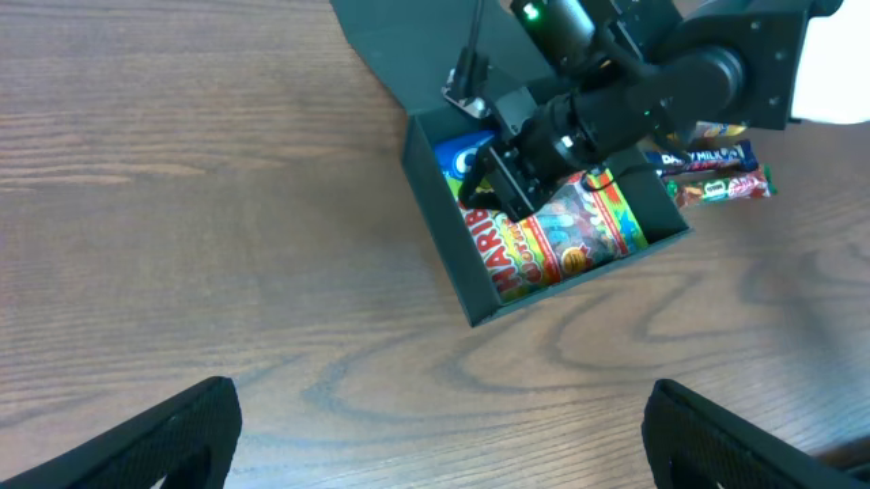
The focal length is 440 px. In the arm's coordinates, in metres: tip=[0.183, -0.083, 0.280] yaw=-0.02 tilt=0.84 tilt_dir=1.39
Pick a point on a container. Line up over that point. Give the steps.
Container: at (462, 265)
Where the gripper would land: (370, 411)
Error right in the image: about 0.071 m
Error up in the image: about 0.120 m
Image right, in the arm's axes = (cos(yaw), sin(yaw)) = (cos(-0.02), sin(-0.02)) = (1.000, -0.020)
Image up, in the arm's axes = (-sin(yaw), cos(yaw)) = (0.020, 1.000)
Move = error right * image right + error up * image up = 0.071 * (1.000, -0.020) + 0.120 * (0.020, 1.000) = (0.073, 0.119) m
Goal = tip + move = (0.183, -0.083) + (0.073, 0.119) = (0.256, 0.036) m
Distance to move = sqrt(0.073^2 + 0.119^2) = 0.140 m
Lined up before the move (within 0.02 m)? 0.140 >= 0.02, so no
